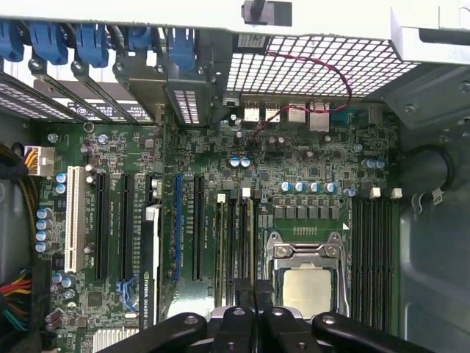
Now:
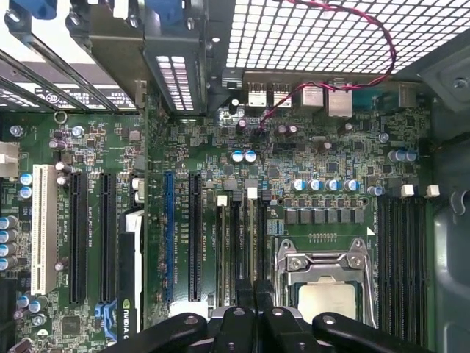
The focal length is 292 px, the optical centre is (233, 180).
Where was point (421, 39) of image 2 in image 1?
[377, 75]
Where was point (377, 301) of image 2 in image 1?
[350, 285]
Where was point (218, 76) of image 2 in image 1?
[219, 97]
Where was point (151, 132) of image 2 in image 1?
[167, 143]
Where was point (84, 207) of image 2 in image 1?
[107, 202]
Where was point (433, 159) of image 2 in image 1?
[400, 166]
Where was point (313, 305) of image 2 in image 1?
[295, 287]
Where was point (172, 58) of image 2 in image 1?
[186, 92]
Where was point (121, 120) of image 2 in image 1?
[138, 130]
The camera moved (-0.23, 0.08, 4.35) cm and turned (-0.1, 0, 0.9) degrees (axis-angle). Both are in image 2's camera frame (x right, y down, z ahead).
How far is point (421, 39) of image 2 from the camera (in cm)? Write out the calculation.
In image 1: (377, 75)
Lens distortion: small
With the camera's turn undone = (377, 75) rotated by (0.1, 0, -0.9) degrees = (375, 72)
Shift in x = 375 - 421 = -46 px
Pixels from centre = 375 - 233 = 142 px
Depth = (focal length * move right - pixels from centre * move ahead) / shift = (292 * (-0.23) - 142 * 4.35) / (-46) = (-67.16 - 617.7) / (-46) = -684.86 / (-46) = 14.9 cm
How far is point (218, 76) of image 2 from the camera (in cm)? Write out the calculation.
In image 1: (219, 97)
Lens distortion: small
With the camera's turn undone = (219, 97) rotated by (0.1, 0, -0.9) degrees = (218, 97)
Shift in y = 97 - 76 = 21 px
Pixels from centre = 97 - 180 = -83 px
Depth = (focal length * move down - pixels from centre * move ahead) / shift = (292 * 0.08 - (-83) * 4.35) / 21 = (23.36 - (-361.05)) / 21 = 384.41 / 21 = 18.3 cm
